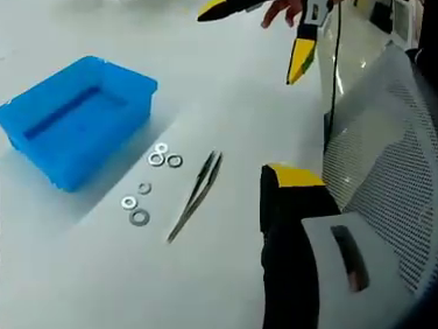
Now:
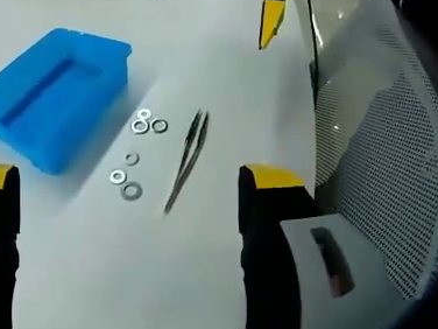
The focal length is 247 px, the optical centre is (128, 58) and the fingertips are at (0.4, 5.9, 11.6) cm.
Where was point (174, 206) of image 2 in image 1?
[179, 234]
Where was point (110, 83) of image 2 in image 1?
[133, 115]
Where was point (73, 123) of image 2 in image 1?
[95, 148]
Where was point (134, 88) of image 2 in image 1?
[155, 122]
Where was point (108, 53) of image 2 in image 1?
[135, 86]
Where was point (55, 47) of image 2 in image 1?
[84, 73]
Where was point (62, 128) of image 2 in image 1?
[84, 151]
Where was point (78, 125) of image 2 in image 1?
[99, 150]
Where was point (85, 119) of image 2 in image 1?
[106, 146]
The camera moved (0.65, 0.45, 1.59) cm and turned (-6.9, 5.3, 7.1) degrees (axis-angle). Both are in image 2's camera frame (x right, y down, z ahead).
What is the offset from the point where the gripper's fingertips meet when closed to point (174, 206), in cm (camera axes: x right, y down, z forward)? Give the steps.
Same point in image 1: (179, 234)
Lens distortion: too large to triangulate
Depth by eye ≈ 18.1 cm
Right of the camera ≈ 3.9 cm
Down from the camera ≈ 12.6 cm
Offset = (right, down, depth) - fingertips = (3.9, 12.6, 18.1) - (0.4, 5.9, 11.6) = (3.5, 6.7, 6.5) cm
Would closing now pinch that exact spot? no
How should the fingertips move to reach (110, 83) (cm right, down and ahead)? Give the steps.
Same point in image 1: (133, 115)
Lens distortion: small
With the camera's turn undone = (133, 115) rotated by (6.9, -5.3, -7.1) degrees = (115, 85)
Parallax in x = 115 - 110 = 5 px, too small to triangulate
Depth by eye ≈ 26.5 cm
Right of the camera = (x - centre x) * depth / focal length = (110 - 128) * 26.5 / 247 = -1.9 cm
Down from the camera = (y - centre y) * depth / focal length = (83 - 58) * 26.5 / 247 = 2.7 cm
Offset = (right, down, depth) - fingertips = (-1.9, 2.7, 26.5) - (0.4, 5.9, 11.6) = (-2.3, -3.2, 14.9) cm
Would closing now pinch that exact spot? no
